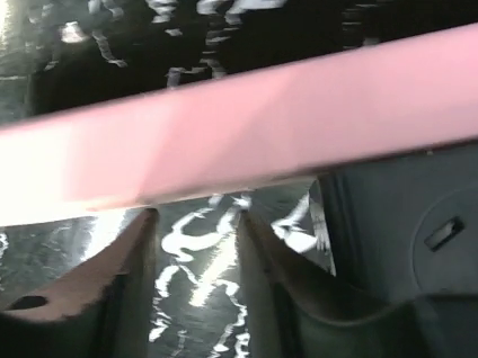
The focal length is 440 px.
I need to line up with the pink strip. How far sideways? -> 0.011 m right
